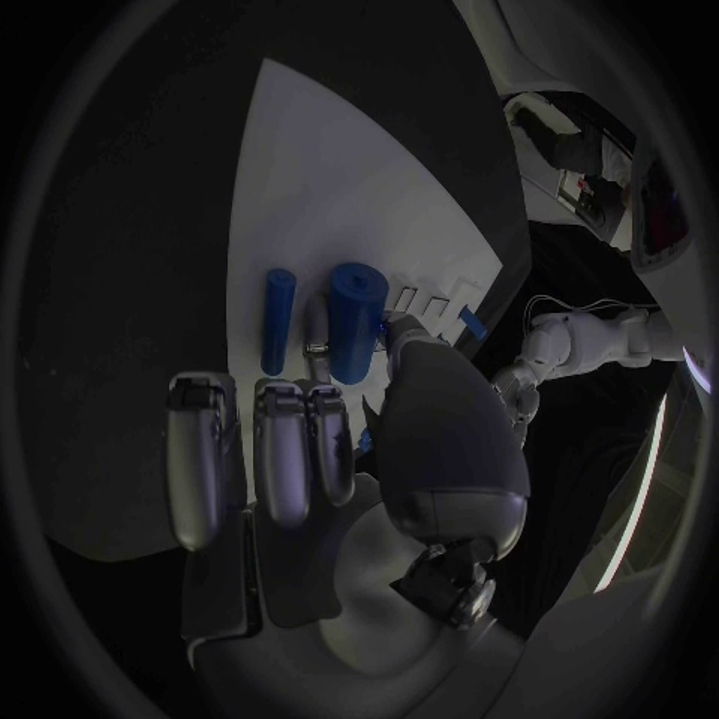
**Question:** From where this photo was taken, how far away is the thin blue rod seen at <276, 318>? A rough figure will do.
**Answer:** Maybe 0.09 meters.

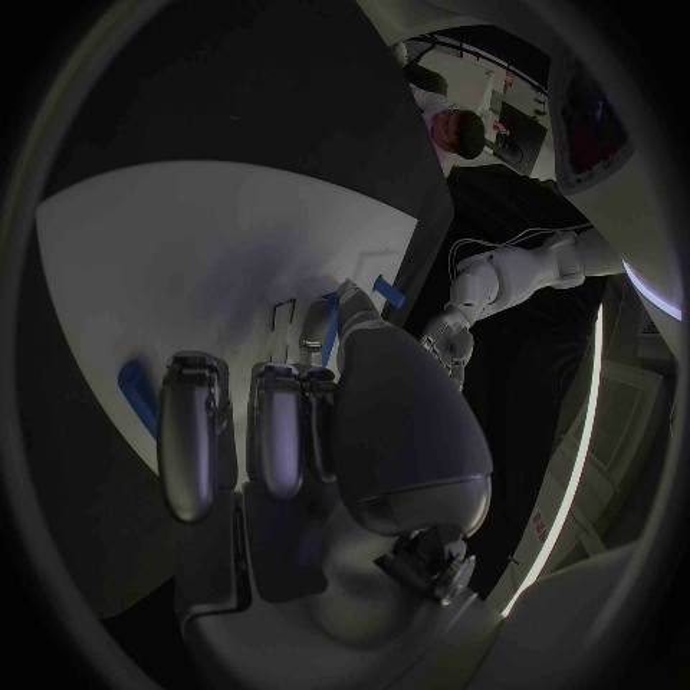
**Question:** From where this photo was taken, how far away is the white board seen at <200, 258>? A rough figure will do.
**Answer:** Maybe 0.07 meters.

